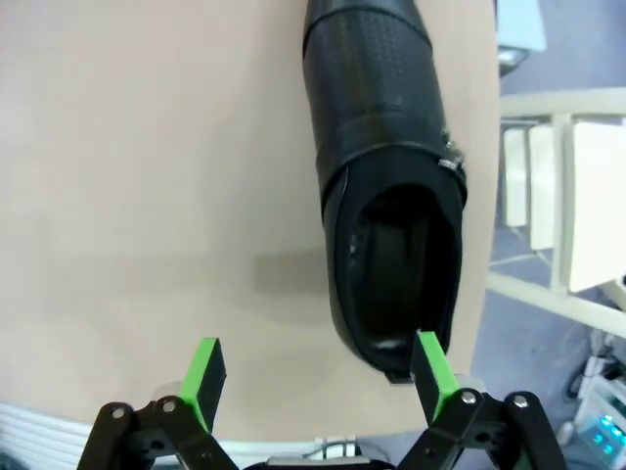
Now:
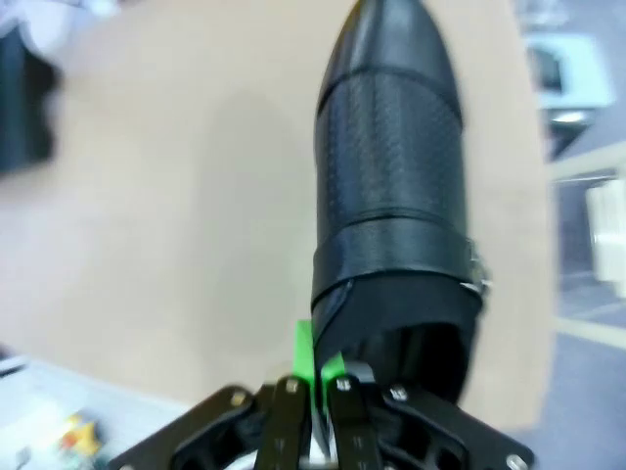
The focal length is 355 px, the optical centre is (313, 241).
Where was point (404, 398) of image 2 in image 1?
on the gripper
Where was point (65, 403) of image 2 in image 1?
out of view
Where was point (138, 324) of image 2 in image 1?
out of view
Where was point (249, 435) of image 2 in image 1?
on the gripper
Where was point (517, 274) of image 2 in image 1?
hidden
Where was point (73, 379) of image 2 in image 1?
out of view
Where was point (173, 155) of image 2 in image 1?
out of view
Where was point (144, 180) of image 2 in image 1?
out of view
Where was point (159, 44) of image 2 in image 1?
out of view
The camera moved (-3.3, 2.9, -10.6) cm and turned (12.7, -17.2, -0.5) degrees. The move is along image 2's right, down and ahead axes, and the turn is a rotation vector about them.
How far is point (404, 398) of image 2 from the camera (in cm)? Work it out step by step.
Same point in image 1: it moves with the camera, so can't triangulate
Depth by eye ≈ 10.1 cm
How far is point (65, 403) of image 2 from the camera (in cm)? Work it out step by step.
Same point in image 1: out of view, so can't triangulate
Depth by eye ≈ 68.6 cm
